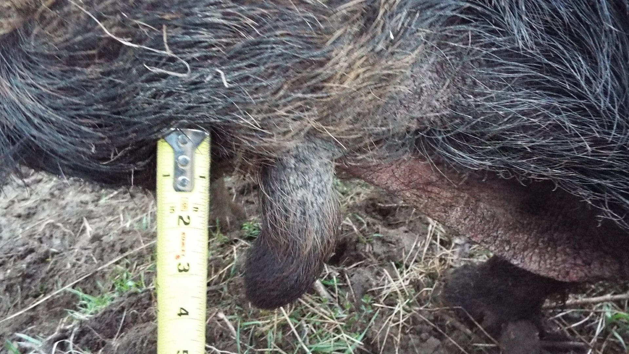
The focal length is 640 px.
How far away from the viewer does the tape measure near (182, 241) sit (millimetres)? I'd say 361 millimetres.
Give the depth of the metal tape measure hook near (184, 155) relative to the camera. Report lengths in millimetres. 345 millimetres or so.
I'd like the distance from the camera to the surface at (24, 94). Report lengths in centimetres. I'd say 32.9 centimetres.
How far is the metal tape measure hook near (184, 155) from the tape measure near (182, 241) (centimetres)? Somewhere around 5.0 centimetres.
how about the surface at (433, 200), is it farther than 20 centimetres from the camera yes
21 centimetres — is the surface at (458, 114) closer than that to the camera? no
